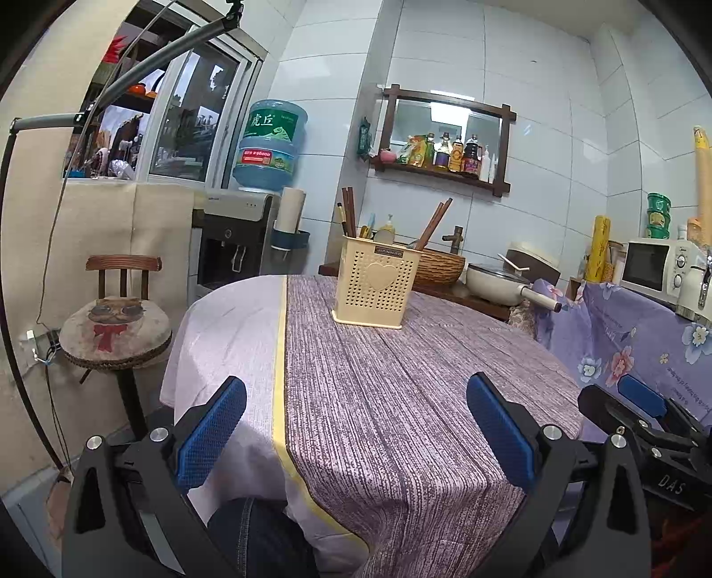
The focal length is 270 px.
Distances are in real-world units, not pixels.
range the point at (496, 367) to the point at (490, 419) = 386 millimetres
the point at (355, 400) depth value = 273 millimetres
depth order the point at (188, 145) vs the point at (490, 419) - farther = the point at (188, 145)
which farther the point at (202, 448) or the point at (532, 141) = the point at (532, 141)
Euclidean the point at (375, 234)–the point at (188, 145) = 1004 millimetres
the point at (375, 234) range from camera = 1364 millimetres
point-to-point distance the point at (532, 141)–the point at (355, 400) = 1640 millimetres
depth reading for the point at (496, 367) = 414 millimetres
